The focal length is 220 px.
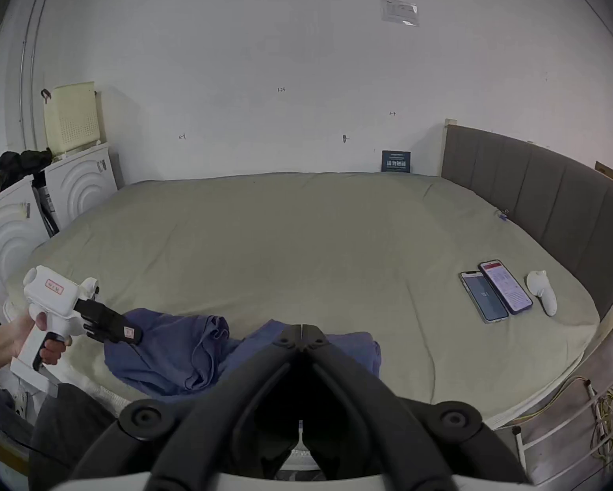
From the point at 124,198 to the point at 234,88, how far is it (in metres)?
0.86

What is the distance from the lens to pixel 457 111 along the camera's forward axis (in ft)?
3.22

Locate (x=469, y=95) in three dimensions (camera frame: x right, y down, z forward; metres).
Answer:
(0.997, -0.886, 0.910)

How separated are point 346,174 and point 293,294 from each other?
857 millimetres

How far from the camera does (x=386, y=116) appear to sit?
1053 mm

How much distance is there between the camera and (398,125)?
42.22 inches

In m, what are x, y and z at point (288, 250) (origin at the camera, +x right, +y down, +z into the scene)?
(-0.044, 0.013, 0.545)

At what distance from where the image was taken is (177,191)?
99.0 cm

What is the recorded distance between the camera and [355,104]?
40.55 inches

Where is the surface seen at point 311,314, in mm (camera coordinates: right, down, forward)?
(9, 123, 386)

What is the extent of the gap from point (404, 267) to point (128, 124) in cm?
179.7

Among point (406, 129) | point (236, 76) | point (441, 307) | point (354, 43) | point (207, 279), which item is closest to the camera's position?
point (441, 307)

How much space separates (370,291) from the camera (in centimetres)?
42.7

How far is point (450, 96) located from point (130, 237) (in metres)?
1.71

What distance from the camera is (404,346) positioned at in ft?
1.05

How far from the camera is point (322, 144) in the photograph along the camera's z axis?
45.72 inches

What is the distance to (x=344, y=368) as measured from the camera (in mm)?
73

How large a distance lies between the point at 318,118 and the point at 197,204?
77.1 cm

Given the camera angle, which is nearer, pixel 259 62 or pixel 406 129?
pixel 259 62

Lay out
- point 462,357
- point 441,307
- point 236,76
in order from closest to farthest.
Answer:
point 462,357
point 441,307
point 236,76

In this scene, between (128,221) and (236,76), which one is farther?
(236,76)

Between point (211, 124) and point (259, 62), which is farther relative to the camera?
point (211, 124)

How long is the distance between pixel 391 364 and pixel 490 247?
0.47 meters
